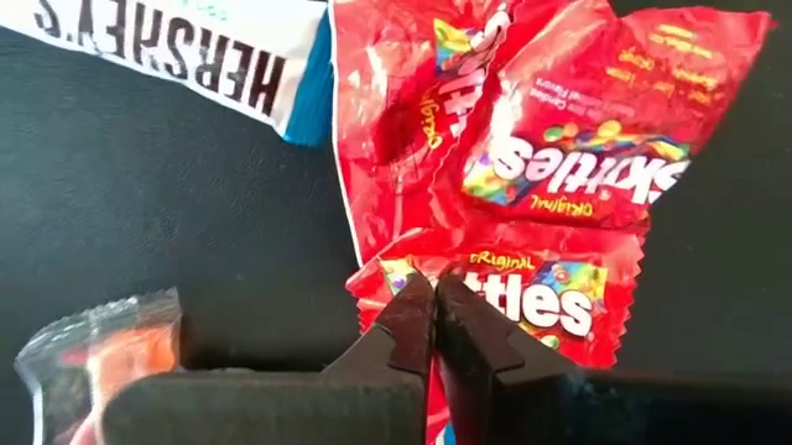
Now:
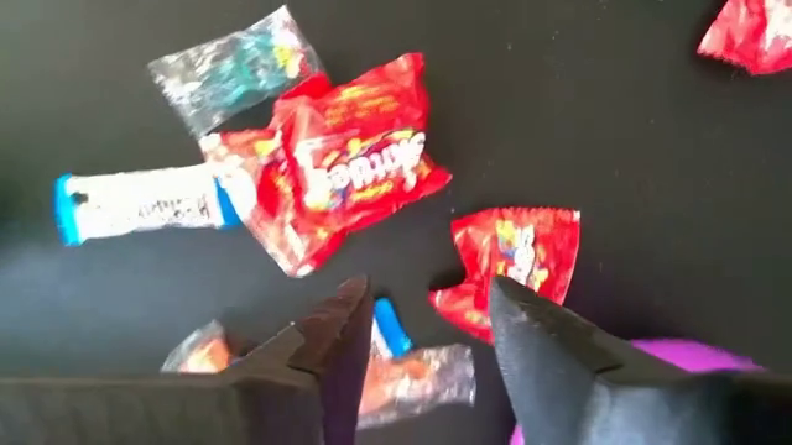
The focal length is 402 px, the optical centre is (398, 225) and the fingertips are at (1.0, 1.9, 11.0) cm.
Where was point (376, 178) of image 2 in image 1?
[582, 190]
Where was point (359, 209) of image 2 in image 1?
[518, 219]
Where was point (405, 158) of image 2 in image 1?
[639, 185]
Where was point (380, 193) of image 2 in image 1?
[571, 213]
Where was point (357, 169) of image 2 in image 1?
[569, 166]
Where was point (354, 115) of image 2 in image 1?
[652, 85]
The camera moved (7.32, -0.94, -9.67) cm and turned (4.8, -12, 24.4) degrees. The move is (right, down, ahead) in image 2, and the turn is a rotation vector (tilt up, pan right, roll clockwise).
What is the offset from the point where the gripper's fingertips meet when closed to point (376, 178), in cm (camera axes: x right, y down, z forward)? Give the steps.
Same point in image 1: (582, 190)
Lens distortion: small
Corrected for the turn = (582, 190) rotated by (-4.8, 12, -24.4) degrees = (662, 121)
Parallax in x = 662 - 376 = 286 px
Pixels from centre = 662 - 398 = 264 px
Depth = (focal length × move right - pixels from centre × move ahead) / parallax = (402 × 7.32 - 264 × (-9.67)) / 286 = (2942.64 - (-2552.88)) / 286 = 5495.52 / 286 = 19.2 cm
Right of the camera = (x - centre x) × depth / focal length = (376 - 398) × 19.2 / 402 = -1.1 cm
Down from the camera = (y - centre y) × depth / focal length = (178 - 225) × 19.2 / 402 = -2.2 cm
From the fingertips = (right, down, depth) - fingertips = (-1.1, -2.2, 19.2) - (1.0, 1.9, 11.0) = (-2.1, -4.1, 8.2) cm
Would closing now pinch that exact spot? no
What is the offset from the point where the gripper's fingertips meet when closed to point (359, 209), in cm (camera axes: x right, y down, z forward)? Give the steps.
Same point in image 1: (518, 219)
Lens distortion: small
Corrected for the turn = (518, 219) rotated by (-4.8, 12, -24.4) degrees = (607, 181)
Parallax in x = 607 - 359 = 248 px
Pixels from centre = 607 - 398 = 209 px
Depth = (focal length × move right - pixels from centre × move ahead) / parallax = (402 × 7.32 - 209 × (-9.67)) / 248 = (2942.64 - (-2021.03)) / 248 = 4963.67 / 248 = 20.0 cm
Right of the camera = (x - centre x) × depth / focal length = (359 - 398) × 20.0 / 402 = -1.9 cm
Down from the camera = (y - centre y) × depth / focal length = (209 - 225) × 20.0 / 402 = -0.8 cm
From the fingertips = (right, down, depth) - fingertips = (-1.9, -0.8, 20.0) - (1.0, 1.9, 11.0) = (-2.9, -2.7, 9.0) cm
Would closing now pinch that exact spot? no
